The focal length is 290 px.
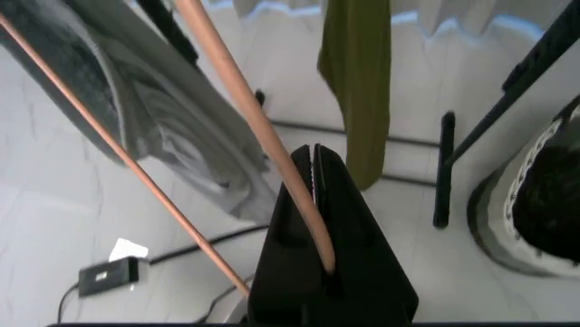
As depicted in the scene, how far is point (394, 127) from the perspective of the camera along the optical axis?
1078 mm

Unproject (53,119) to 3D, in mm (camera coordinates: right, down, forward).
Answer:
(-1162, -225, 1430)

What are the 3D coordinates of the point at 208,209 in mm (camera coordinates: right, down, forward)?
(-298, 170, 1114)

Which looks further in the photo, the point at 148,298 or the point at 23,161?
the point at 23,161

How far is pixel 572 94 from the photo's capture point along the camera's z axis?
1.006m

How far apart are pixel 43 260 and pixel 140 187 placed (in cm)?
46.7

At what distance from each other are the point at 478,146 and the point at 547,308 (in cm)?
51.3

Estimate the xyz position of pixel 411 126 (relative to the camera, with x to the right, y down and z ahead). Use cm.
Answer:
(45.9, -13.9, 106.5)

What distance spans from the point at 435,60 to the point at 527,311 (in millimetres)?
901

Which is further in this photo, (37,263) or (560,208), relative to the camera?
(37,263)

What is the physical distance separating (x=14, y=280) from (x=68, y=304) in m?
0.275

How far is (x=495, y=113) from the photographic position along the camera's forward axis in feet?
2.071

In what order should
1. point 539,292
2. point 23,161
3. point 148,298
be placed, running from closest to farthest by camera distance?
point 539,292, point 148,298, point 23,161

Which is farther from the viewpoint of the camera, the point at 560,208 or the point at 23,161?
the point at 23,161

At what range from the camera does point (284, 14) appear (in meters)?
1.393

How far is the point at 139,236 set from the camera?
1.121 m

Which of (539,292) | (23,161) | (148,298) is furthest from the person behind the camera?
(23,161)

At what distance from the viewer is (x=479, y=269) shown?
2.888 ft

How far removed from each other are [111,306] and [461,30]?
169.3cm

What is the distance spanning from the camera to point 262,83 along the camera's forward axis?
1274mm

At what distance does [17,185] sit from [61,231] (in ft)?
1.182

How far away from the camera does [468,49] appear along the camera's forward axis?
1134 mm

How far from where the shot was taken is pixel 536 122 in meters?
0.995
